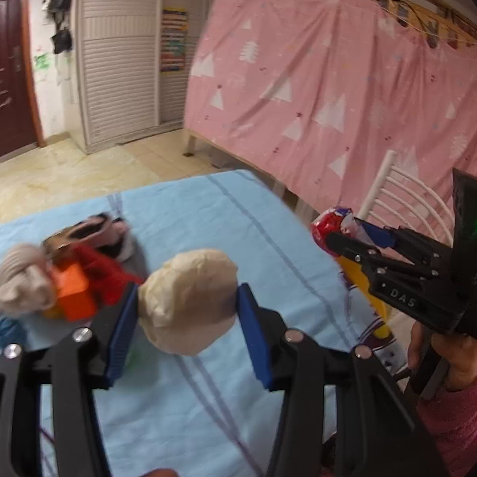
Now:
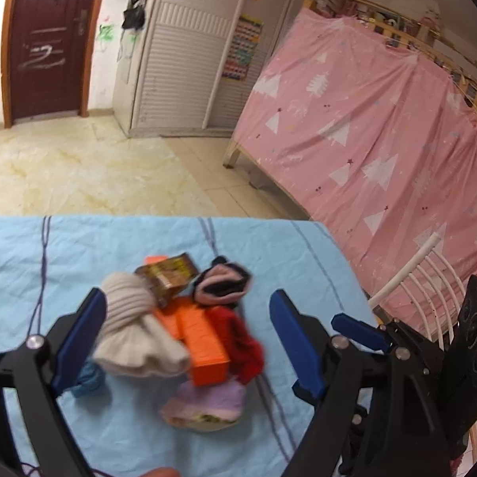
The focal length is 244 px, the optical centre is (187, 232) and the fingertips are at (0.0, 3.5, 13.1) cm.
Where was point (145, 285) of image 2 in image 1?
[43, 250]
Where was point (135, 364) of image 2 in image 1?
[10, 298]
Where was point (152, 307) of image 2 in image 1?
[36, 260]
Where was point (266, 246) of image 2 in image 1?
[175, 202]
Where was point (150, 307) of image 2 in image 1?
[33, 259]
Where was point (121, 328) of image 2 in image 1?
[9, 278]
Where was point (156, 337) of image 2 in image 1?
[28, 277]
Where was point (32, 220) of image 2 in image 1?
out of view
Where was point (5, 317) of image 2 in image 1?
out of view
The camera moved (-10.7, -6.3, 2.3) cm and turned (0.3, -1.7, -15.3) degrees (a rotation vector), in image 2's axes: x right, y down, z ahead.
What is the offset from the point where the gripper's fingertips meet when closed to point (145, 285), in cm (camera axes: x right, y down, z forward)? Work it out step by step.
Same point in image 1: (43, 250)
Lens distortion: too large to triangulate
Estimated depth: about 17.9 cm
Right of the camera = (x - centre x) * depth / focal length = (145 - 187) * 17.9 / 244 = -3.1 cm
Down from the camera = (y - centre y) * depth / focal length = (285 - 232) * 17.9 / 244 = 3.9 cm
Offset = (right, down, depth) - fingertips = (-3.1, 3.9, 17.9) - (0.0, 3.5, 13.1) = (-3.1, 0.4, 4.8) cm
Between the fingers? no
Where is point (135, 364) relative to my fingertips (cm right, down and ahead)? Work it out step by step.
Same point in image 1: (10, 298)
Lens distortion: too large to triangulate
Estimated depth: about 12.6 cm
Right of the camera: about -3.1 cm
Down from the camera: about 7.8 cm
Offset = (right, down, depth) - fingertips = (-3.1, 7.8, 12.6) - (0.0, 3.5, 13.1) = (-3.1, 4.3, -0.5) cm
Between the fingers? no
